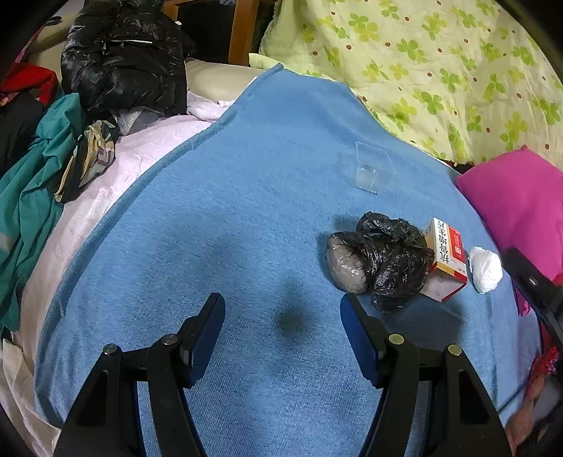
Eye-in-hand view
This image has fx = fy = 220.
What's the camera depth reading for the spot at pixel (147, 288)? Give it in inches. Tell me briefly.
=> 6.3in or so.
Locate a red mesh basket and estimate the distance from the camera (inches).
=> This photo doesn't show any red mesh basket.
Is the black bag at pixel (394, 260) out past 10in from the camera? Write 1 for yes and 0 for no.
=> 0
